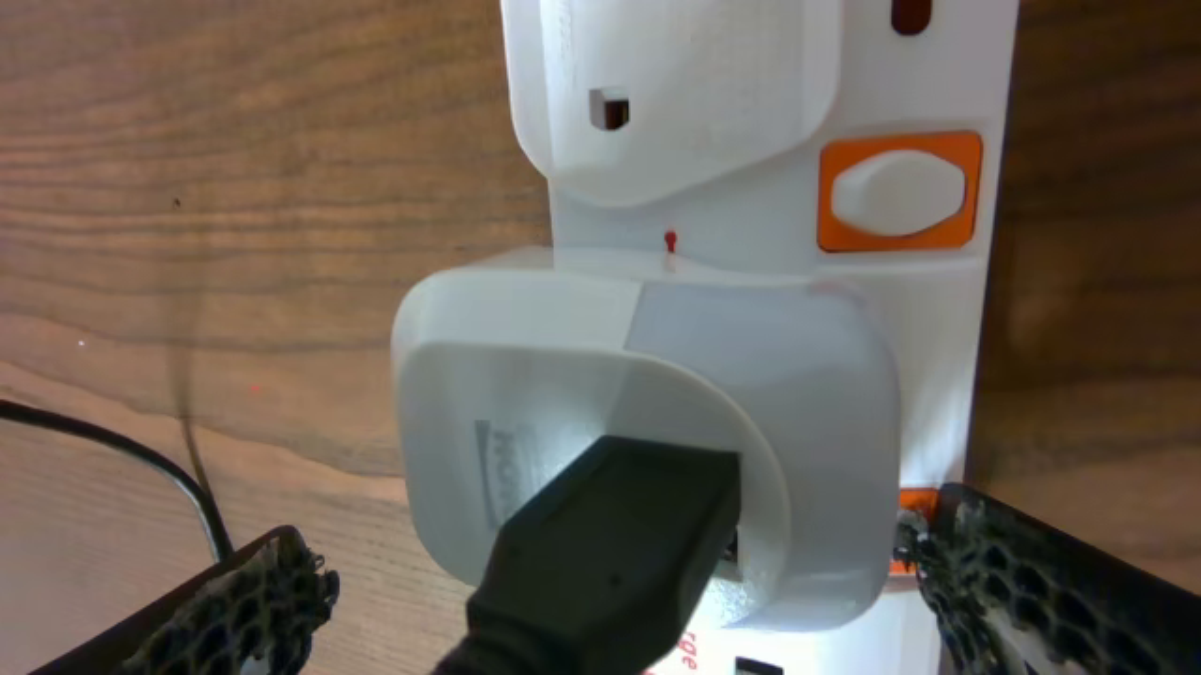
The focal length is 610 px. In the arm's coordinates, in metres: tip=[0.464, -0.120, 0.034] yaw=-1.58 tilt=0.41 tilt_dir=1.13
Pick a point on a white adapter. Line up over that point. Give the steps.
White adapter: pixel (760, 134)
Where the gripper would land: (667, 447)
Gap right in the image ≈ 0.019 m
Gap up in the image ≈ 0.063 m
Image right, in the arm's axes = (cos(yaw), sin(yaw)) = (cos(-1.58), sin(-1.58)) = (-0.009, -1.000)
Image up, in the arm's axes = (-sin(yaw), cos(yaw)) = (1.000, -0.009)
Move = gap right × image right + gap up × image up = 0.019 × (-0.009, -1.000) + 0.063 × (1.000, -0.009) = (0.063, -0.020) m
New position = tip + move = (0.464, -0.120) + (0.063, -0.020) = (0.527, -0.140) m
Length of the move = √(0.063² + (-0.020)²) = 0.066 m
Already lined up (within 0.02 m)? 0.066 ≥ 0.02, so no
